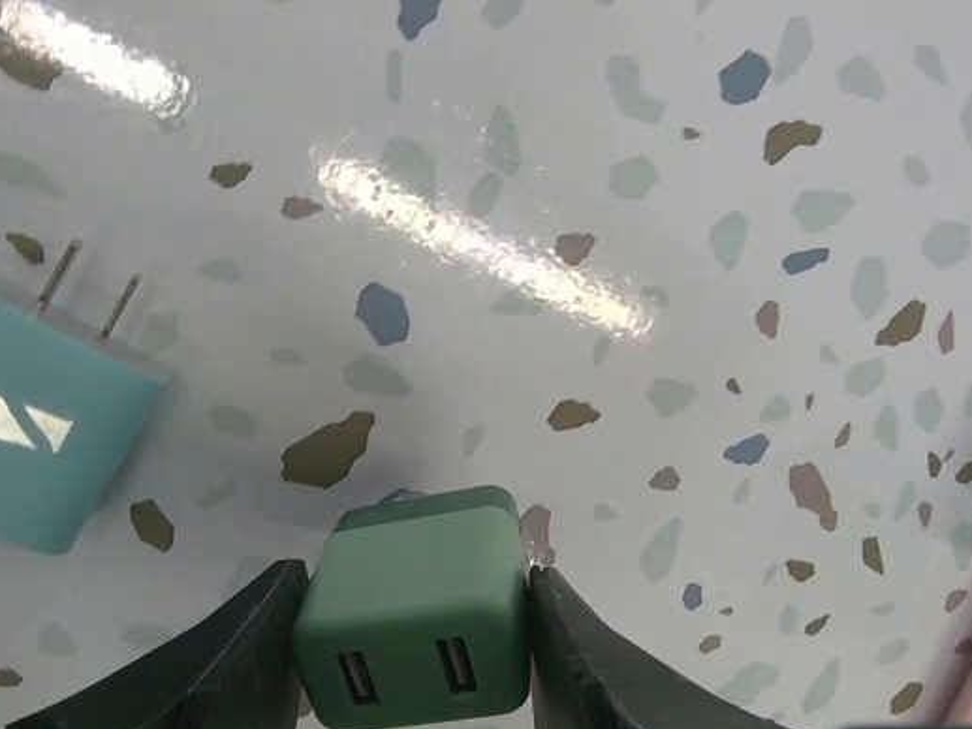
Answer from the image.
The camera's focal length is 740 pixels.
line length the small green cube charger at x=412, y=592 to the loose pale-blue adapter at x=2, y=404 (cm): 9
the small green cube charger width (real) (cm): 4
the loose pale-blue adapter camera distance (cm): 14
